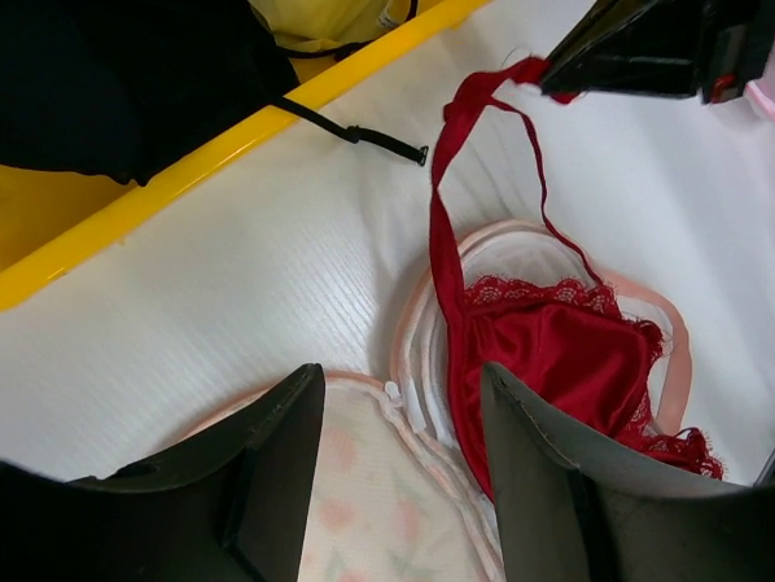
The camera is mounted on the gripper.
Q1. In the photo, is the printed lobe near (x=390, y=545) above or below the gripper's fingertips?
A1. Below.

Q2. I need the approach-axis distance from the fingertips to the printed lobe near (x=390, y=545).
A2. 0.007 m.

